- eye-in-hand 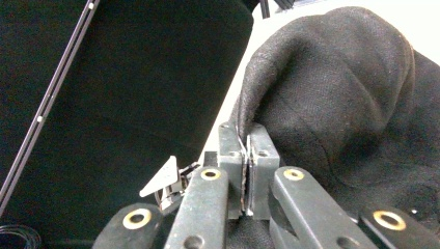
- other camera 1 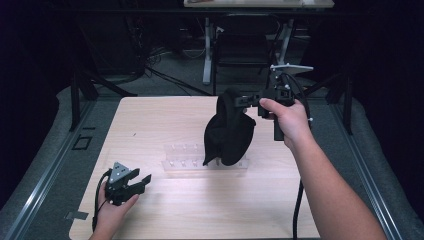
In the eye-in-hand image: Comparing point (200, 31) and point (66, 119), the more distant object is point (200, 31).
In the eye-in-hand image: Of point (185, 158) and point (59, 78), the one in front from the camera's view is point (59, 78).
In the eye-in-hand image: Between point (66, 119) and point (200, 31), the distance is 0.82 m.
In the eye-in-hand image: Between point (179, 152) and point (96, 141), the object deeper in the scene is point (179, 152).
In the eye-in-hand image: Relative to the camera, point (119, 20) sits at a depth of 1.04 m.
